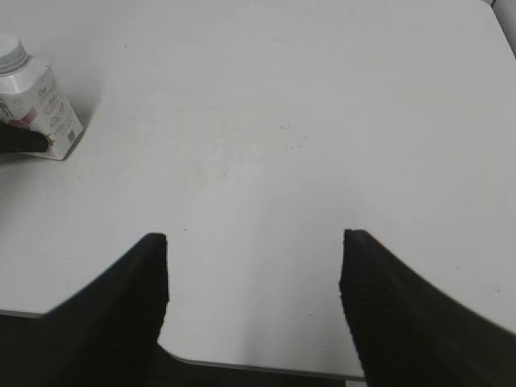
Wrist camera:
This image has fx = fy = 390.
In terms of horizontal position, does the gripper sit left of the bottle @ x=35, y=104? Return a boolean.
Answer: False
Can you tell me whether moving the gripper 0.2 meters forward would bring its fingertips beyond the cap @ x=13, y=54? Return a boolean.
Answer: False
Horizontally in the frame, is the cap @ x=13, y=54 to the right or left of the hand?
Answer: left
Does a 0.2 meters forward stroke of the gripper carry the fingertips past the bottle @ x=35, y=104? Return a boolean.
Answer: False
